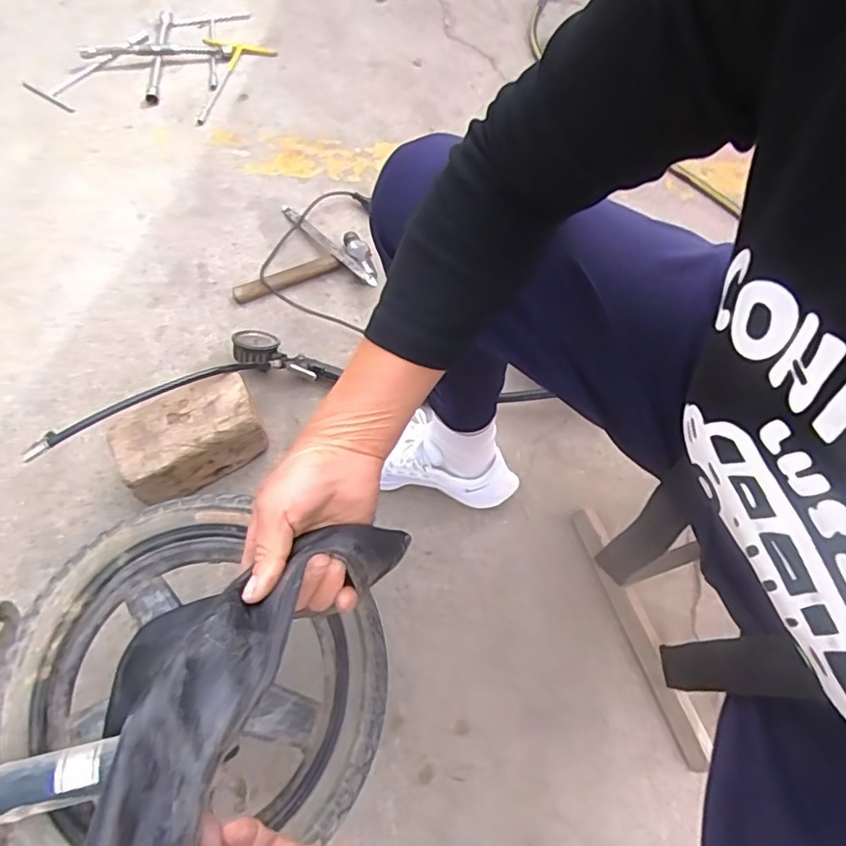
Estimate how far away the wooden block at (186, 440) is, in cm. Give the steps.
Endpoints: (116, 472), (256, 410)
Real size ≈ 21.9 cm
Apparent size = sqrt((256 - 116)^2 + (472 - 410)^2) = 153 px
Focal length ≈ 560 px
Distance from the camera = focal length * real size / apparent size = 560 * 21.9 / 153 = 80.2 cm
